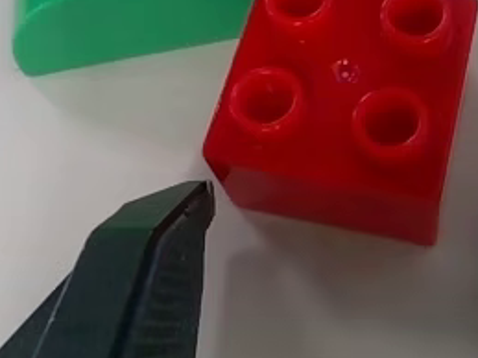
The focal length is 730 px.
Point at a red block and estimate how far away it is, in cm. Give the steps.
Pixel: (346, 100)
Edge pixels: (227, 78), (456, 122)
Size in pixels = √((456 - 227)² + (122 - 78)²) = 233 px
Real size ≈ 3.0 cm
Distance = focal length · real size / size in pixels = 730 · 3.0 / 233 = 9.4 cm
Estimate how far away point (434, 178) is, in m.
0.087
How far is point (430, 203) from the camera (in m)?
0.087
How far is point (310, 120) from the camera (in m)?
0.093
